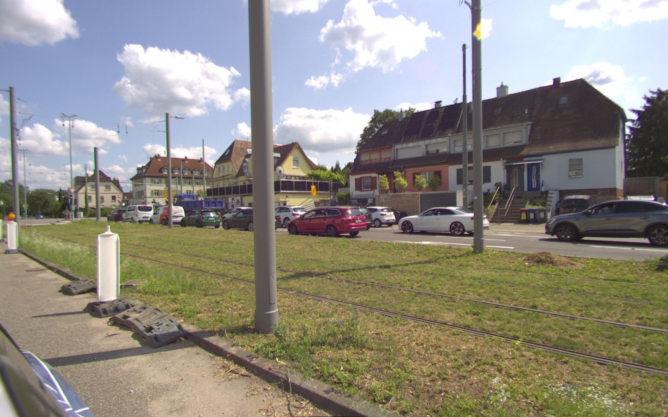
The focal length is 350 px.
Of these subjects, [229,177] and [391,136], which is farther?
[229,177]

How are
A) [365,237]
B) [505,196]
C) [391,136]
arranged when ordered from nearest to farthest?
[365,237] → [505,196] → [391,136]

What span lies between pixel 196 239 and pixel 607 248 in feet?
58.9

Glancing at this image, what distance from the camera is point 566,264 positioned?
27.5 ft

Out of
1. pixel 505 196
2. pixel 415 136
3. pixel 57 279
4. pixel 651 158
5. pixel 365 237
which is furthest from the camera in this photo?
pixel 651 158

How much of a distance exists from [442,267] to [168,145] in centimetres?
2394

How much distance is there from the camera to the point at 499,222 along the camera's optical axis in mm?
23471

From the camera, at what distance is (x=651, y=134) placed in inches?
2173

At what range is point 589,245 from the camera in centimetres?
1192

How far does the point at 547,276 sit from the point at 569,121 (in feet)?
79.2

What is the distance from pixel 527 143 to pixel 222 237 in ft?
77.8

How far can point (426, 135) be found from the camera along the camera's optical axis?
113 feet

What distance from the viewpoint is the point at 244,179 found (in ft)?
174

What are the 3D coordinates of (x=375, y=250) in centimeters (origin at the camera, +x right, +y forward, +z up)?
(163, 1222, -148)

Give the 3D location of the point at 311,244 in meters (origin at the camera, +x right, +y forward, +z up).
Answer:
(-0.73, 14.41, -1.50)

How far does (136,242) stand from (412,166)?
24.0 meters

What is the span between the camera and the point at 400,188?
28605mm

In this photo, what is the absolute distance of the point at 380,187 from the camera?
30.4 meters

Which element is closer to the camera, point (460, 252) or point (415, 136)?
point (460, 252)

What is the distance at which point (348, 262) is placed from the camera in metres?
10.2

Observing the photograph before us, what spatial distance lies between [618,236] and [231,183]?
51112 mm

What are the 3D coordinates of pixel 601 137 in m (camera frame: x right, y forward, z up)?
(18.72, 23.82, 4.67)

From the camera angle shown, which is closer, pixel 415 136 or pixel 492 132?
pixel 492 132
